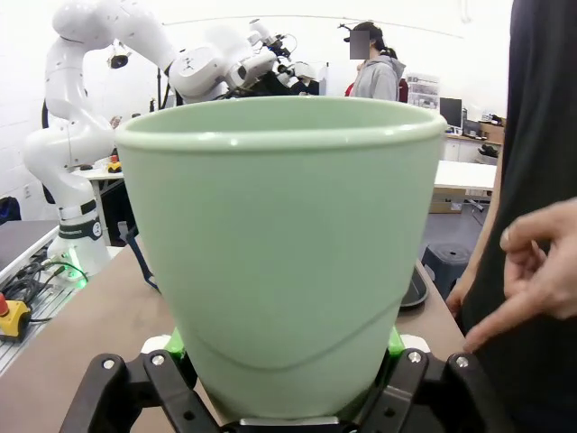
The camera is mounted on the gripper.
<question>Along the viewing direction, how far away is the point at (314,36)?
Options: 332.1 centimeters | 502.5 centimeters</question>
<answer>332.1 centimeters</answer>
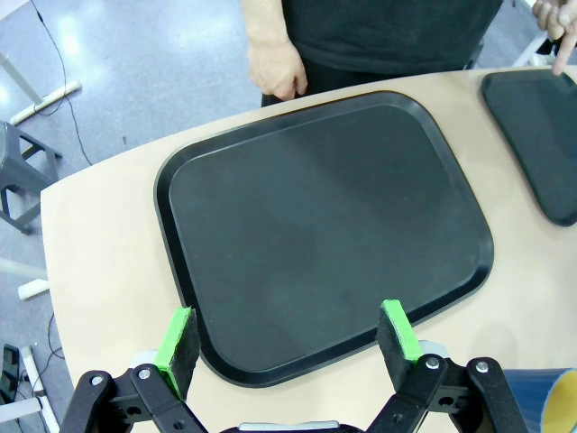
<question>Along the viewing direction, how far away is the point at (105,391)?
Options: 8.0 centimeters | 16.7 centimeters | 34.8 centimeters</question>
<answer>8.0 centimeters</answer>
